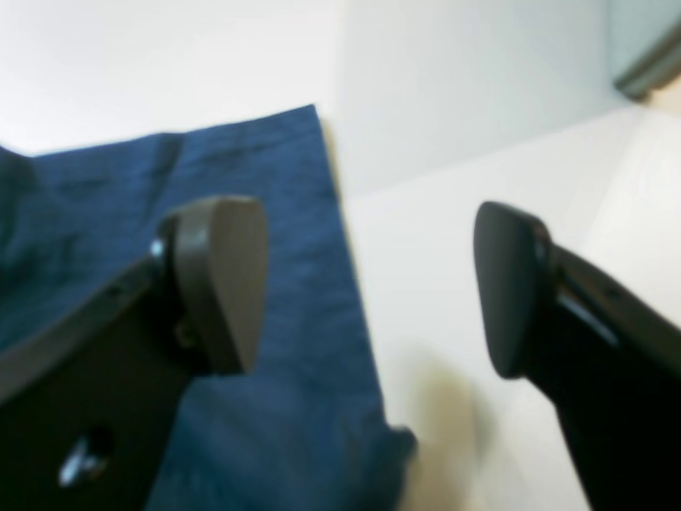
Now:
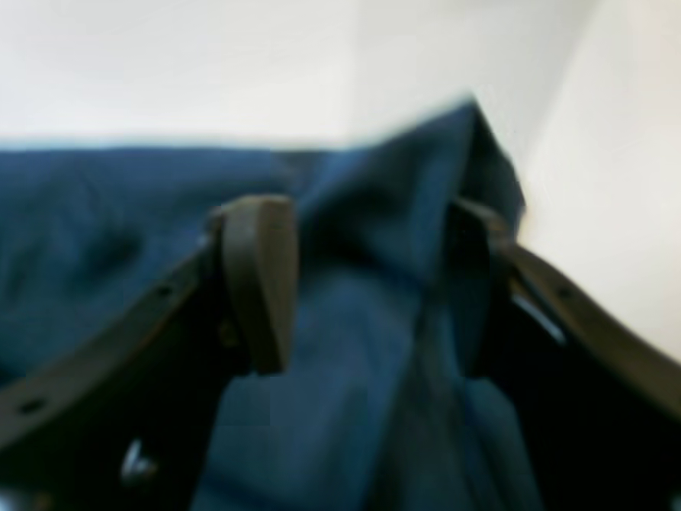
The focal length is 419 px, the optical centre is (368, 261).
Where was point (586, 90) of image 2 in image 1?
hidden
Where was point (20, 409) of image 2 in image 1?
on the gripper
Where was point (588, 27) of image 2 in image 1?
[617, 192]
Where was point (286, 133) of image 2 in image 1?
hidden
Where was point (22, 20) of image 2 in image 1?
out of view
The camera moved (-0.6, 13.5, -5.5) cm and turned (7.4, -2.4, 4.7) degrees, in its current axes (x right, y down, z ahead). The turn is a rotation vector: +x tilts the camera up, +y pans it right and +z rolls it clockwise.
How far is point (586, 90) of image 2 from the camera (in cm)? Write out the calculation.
Match in image 1: hidden, so can't triangulate
Depth by eye ~ 25.6 cm
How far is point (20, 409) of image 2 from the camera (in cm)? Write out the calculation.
Match in image 1: it moves with the camera, so can't triangulate
Depth by eye ~ 5.2 cm
